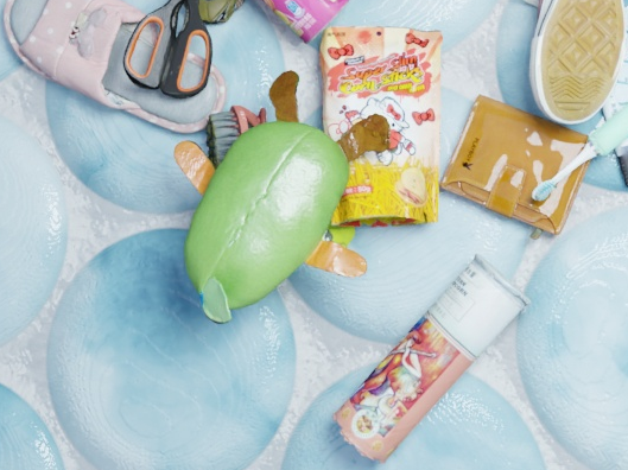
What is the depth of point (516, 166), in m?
1.077
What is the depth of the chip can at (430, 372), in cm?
106.1
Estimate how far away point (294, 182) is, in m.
0.999
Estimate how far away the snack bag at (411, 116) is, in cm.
110.3
